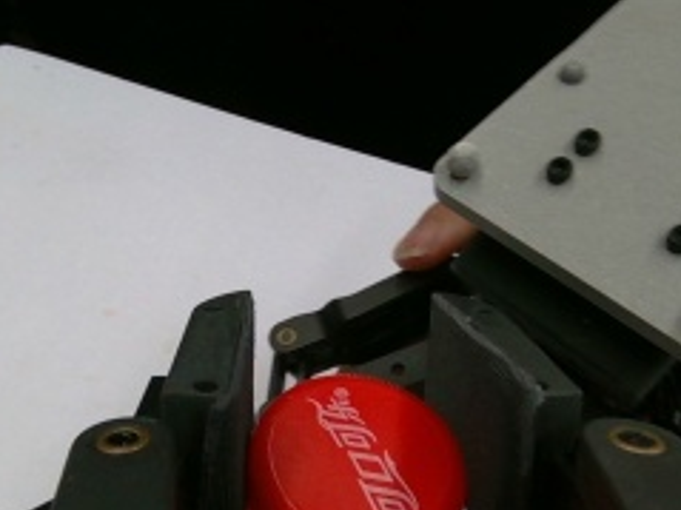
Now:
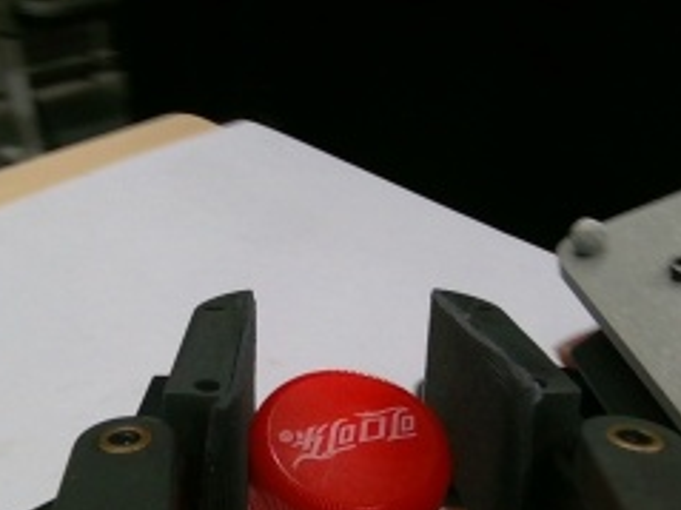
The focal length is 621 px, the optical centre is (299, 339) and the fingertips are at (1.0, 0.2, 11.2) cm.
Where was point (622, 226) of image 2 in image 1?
[483, 142]
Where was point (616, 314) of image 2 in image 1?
[517, 227]
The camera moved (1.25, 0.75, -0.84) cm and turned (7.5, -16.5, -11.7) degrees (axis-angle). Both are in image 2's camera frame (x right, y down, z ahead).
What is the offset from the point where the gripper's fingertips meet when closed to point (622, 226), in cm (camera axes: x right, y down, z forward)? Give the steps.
In image 1: (483, 142)
Lens distortion: small
Without the rotation = (483, 142) rotated by (-7.5, 16.5, 11.7) degrees = (726, 271)
Disparity in x = 726 - 622 = 104 px
Pixels from centre = 726 - 299 = 427 px
Depth = (focal length * move right - pixels from centre * move ahead) / disparity = (621 * 1.25 - 427 * (-0.84)) / 104 = (776.25 - (-358.68)) / 104 = 1134.93 / 104 = 10.9 cm
Right of the camera = (x - centre x) * depth / focal length = (622 - 299) * 10.9 / 621 = 5.7 cm
Down from the camera = (y - centre y) * depth / focal length = (226 - 339) * 10.9 / 621 = -2.0 cm
Offset = (right, down, depth) - fingertips = (5.7, -2.0, 10.9) - (1.0, 0.2, 11.2) = (4.7, -2.2, -0.3) cm
Is that point where the fingertips would close? no
